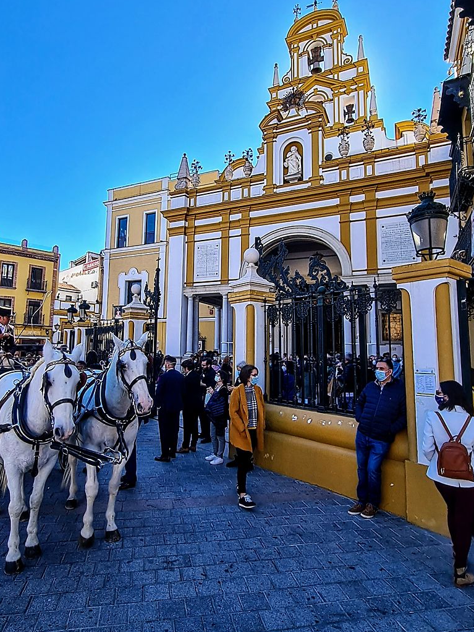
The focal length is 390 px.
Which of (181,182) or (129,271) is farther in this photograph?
(129,271)

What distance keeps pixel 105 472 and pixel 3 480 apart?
197cm

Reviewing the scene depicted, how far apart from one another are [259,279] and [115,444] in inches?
173

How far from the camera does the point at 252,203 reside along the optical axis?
61.6ft

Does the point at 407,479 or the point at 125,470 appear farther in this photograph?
the point at 125,470

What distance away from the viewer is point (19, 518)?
11.6ft

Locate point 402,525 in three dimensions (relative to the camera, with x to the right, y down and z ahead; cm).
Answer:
(193, 245, 475)

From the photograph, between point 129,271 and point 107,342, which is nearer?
point 107,342

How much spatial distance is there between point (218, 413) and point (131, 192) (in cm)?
2546

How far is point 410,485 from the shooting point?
488 centimetres

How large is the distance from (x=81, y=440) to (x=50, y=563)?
1279 mm

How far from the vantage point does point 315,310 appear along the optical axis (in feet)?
22.9

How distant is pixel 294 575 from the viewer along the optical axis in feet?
11.8

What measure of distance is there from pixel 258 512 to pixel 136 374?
244cm

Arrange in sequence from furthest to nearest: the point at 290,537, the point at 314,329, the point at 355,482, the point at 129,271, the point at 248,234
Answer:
the point at 129,271, the point at 248,234, the point at 314,329, the point at 355,482, the point at 290,537

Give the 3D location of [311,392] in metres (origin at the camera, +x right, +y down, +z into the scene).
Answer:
(1.20, 1.25, 6.49)

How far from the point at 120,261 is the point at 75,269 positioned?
2344 cm

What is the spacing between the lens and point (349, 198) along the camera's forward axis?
57.0 ft

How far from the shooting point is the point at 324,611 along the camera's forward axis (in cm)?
311

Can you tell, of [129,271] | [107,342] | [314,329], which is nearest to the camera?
[314,329]

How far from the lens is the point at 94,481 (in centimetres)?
418

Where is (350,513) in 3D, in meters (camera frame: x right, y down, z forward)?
(1.41, 2.46, 5.01)

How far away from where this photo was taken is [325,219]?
58.1ft
